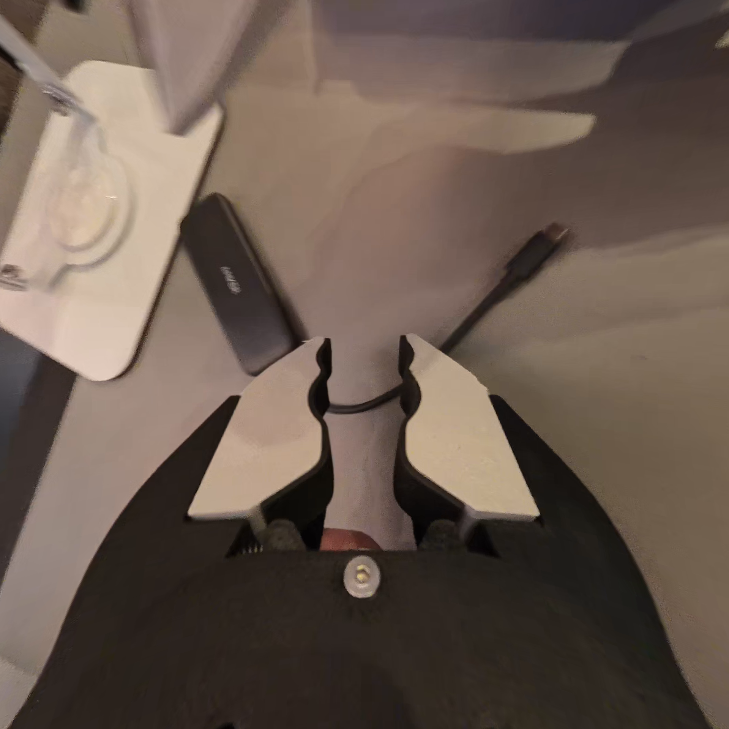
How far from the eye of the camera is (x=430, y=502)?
0.067m

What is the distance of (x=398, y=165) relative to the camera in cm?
17.7

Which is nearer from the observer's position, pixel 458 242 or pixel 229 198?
pixel 458 242

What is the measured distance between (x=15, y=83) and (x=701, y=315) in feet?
9.231

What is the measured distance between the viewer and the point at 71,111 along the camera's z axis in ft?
0.731

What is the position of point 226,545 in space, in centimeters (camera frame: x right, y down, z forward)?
(-2.6, 3.4, 5.7)

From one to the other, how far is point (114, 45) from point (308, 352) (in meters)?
0.332

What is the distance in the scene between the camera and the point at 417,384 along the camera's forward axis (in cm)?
9.7

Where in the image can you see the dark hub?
[240, 285]

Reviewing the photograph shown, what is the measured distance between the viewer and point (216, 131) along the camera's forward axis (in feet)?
0.683

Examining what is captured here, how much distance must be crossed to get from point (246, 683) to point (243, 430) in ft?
0.166

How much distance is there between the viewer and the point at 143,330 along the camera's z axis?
8.52 inches

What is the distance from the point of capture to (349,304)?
0.179 meters

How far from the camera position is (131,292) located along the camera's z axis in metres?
0.216

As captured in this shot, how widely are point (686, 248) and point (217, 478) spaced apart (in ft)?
0.680

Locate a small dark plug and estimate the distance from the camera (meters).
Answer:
[549,237], 0.144 meters

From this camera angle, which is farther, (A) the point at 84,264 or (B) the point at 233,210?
(A) the point at 84,264

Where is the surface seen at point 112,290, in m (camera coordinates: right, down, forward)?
(-0.182, -0.053, 0.221)

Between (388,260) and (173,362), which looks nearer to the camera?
(388,260)

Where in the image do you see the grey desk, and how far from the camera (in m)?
(592, 395), 0.145 m
